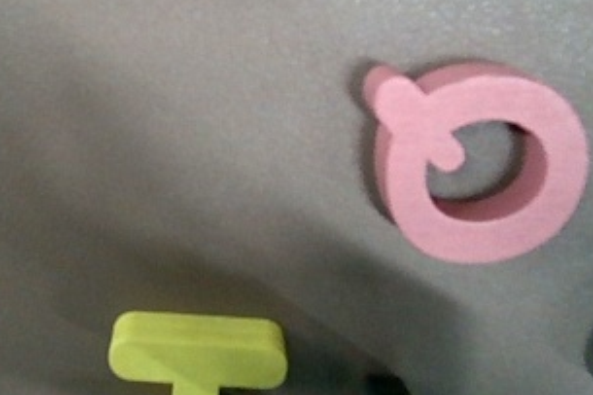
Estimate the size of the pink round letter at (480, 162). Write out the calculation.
Actual span ≈ 3.3 cm
Edges: (375, 167), (587, 157)
Span in the image = √((587 − 375)² + (167 − 157)²) = 212 px
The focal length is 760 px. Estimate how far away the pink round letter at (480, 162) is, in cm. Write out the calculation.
Depth = focal length × actual span ÷ span in the image = 760 × 3.3 ÷ 212 = 11.8 cm
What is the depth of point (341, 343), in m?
0.139
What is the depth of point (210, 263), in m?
0.134
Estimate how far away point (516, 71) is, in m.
0.120
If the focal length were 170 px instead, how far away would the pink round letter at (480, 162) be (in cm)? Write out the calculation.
Depth = focal length × actual span ÷ span in the image = 170 × 3.3 ÷ 212 = 2.6 cm
